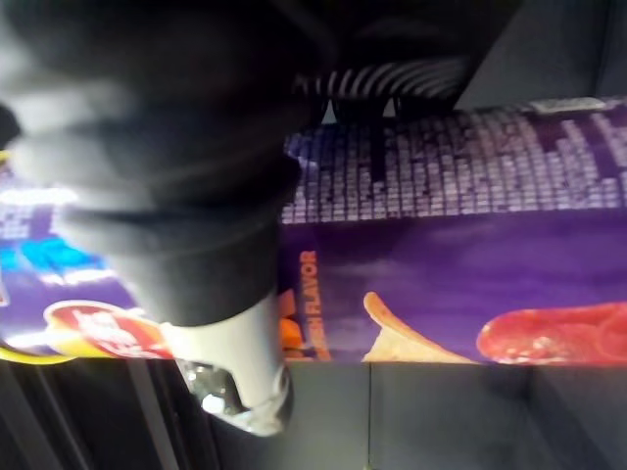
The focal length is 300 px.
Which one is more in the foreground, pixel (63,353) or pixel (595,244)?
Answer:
Pixel (595,244), I think.
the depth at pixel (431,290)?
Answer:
About 2.9 inches.
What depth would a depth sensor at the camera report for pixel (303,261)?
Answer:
2.9 inches from the camera.
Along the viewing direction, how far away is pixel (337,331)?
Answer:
That's 3.2 inches.
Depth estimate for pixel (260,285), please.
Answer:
The camera is 2.5 inches from pixel (260,285).
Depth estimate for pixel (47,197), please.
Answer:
Somewhere near 3.3 inches.
